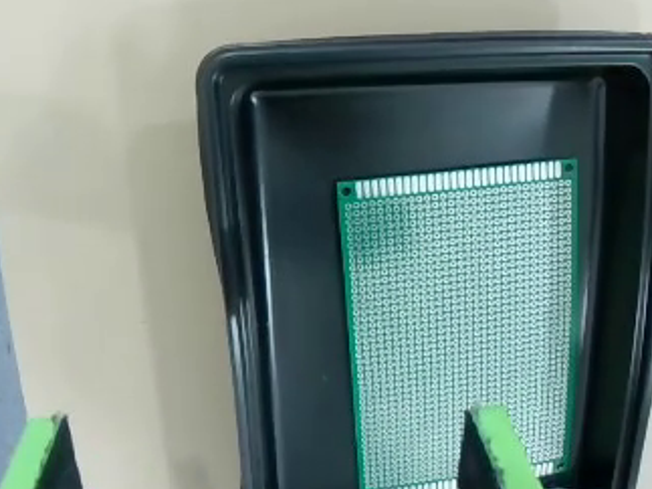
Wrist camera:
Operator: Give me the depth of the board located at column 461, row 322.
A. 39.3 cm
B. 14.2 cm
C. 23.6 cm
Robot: C
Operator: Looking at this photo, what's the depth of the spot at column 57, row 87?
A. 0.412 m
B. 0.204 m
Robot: B
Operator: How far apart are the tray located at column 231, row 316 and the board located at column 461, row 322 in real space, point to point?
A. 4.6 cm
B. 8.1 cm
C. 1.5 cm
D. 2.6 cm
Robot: B
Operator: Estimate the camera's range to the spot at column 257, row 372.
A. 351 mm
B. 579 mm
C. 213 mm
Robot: C
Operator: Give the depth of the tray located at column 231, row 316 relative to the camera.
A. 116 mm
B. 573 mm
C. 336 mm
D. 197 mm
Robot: D
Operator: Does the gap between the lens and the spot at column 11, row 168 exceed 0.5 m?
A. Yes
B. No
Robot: B
